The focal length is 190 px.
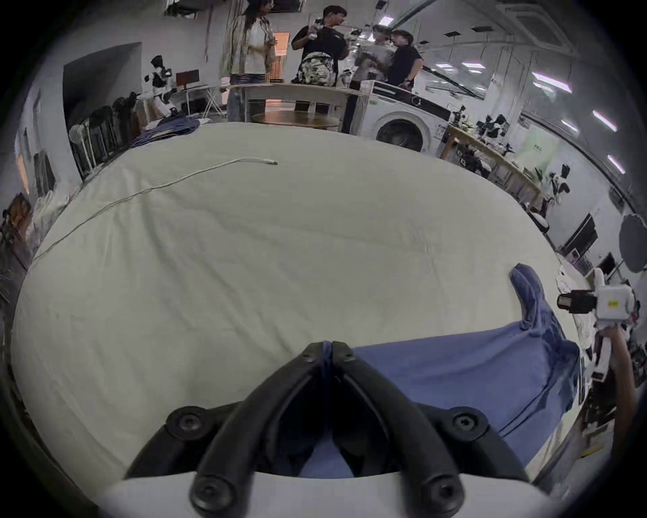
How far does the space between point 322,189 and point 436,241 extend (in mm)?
225

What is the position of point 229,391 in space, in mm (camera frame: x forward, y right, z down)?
(130, -83, 116)

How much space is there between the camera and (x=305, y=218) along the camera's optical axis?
0.277 m

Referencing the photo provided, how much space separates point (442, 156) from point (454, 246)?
136.0 cm

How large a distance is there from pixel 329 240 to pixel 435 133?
53.84 inches

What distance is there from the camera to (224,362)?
0.145 metres

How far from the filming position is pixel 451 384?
138 millimetres

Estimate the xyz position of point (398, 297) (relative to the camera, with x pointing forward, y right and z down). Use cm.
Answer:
(22.1, 9.1, 4.7)

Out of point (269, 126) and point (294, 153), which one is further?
point (269, 126)

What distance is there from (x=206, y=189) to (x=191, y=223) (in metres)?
0.091

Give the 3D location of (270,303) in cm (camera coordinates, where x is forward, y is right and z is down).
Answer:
(19.0, -5.5, 4.5)

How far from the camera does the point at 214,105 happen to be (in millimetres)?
2912

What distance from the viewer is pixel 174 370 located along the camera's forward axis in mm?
125

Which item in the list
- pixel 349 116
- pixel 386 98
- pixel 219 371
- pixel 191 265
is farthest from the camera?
pixel 349 116

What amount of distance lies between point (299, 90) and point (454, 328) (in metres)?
1.448

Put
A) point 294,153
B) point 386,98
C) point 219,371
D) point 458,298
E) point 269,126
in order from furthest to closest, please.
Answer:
point 386,98 → point 269,126 → point 294,153 → point 458,298 → point 219,371

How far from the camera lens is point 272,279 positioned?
8.11 inches

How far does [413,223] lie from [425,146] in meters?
1.221

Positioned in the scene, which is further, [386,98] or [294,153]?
[386,98]

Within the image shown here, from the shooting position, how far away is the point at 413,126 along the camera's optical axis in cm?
100.3

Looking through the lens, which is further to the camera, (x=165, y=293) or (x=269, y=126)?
(x=269, y=126)

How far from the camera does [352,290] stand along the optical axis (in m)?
0.216

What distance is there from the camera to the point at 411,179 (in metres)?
0.452
